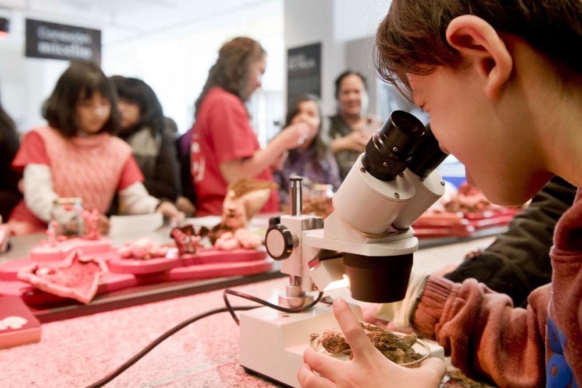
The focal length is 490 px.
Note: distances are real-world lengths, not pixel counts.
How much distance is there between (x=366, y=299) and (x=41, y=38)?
5.39 meters

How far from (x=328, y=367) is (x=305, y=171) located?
7.91ft

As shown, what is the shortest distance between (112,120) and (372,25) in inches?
67.5

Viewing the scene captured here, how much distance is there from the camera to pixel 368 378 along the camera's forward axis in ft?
1.63

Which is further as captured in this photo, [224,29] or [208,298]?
[224,29]

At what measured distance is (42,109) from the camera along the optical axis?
2.14 m

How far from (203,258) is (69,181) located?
3.67 feet

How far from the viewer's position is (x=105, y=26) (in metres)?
8.30

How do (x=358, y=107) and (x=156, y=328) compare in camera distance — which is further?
(x=358, y=107)

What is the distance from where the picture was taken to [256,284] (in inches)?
46.5

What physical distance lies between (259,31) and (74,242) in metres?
7.04

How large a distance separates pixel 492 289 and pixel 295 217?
1.23ft

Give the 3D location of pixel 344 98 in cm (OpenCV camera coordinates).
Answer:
(36, -64, 329)

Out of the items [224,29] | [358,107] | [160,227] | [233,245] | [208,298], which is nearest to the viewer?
[208,298]

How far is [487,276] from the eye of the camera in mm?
863

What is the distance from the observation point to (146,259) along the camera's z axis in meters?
1.14

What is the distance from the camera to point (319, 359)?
1.76 ft

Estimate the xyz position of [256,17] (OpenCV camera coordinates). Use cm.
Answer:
(-53, -274, 766)

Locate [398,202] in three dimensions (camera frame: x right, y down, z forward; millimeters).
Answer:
(116, 9, 532)

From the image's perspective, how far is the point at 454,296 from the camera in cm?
71

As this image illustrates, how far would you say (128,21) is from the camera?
812 centimetres

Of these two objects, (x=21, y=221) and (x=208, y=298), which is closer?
(x=208, y=298)

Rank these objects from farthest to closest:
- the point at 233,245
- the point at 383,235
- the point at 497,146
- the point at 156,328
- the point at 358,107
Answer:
the point at 358,107, the point at 233,245, the point at 156,328, the point at 383,235, the point at 497,146
